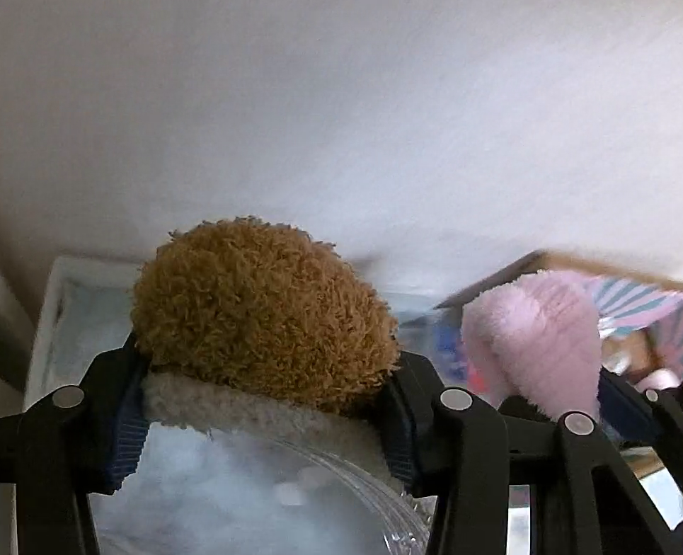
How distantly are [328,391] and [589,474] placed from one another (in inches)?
2.29

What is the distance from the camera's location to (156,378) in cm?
8.8

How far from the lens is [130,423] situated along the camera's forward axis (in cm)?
7.8

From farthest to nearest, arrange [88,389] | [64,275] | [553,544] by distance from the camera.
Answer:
[64,275] → [88,389] → [553,544]

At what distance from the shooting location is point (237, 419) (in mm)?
88

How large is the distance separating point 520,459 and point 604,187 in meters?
0.311

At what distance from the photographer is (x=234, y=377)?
0.090 meters

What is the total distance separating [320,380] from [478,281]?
1.122 ft

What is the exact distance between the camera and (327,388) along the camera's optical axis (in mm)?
93

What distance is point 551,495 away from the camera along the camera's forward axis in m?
0.068

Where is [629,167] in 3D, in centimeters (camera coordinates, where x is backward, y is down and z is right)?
(-28.5, -7.8, 23.6)

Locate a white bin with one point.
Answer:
(52, 325)

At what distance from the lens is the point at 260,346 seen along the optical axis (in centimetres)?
9.0

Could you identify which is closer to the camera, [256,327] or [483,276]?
[256,327]

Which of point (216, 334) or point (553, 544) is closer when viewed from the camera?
point (553, 544)

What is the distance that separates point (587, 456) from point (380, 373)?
0.051 m

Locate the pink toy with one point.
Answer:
(533, 339)

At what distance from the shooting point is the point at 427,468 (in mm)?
74

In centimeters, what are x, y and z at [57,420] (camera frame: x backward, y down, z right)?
(-6.6, 2.9, -5.1)
